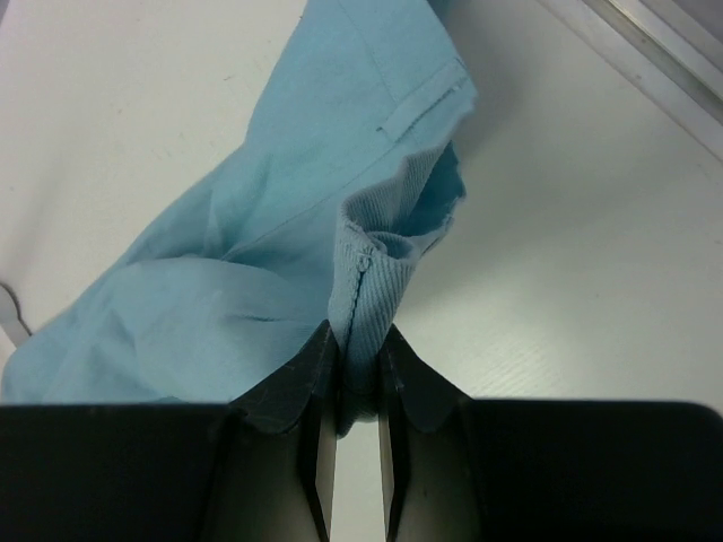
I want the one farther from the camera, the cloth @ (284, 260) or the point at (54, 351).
The point at (54, 351).
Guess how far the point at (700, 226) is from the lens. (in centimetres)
26.4 centimetres.
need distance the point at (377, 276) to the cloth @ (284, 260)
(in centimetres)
21.9 centimetres.
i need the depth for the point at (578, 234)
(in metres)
0.289 metres.
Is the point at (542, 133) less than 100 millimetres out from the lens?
No.
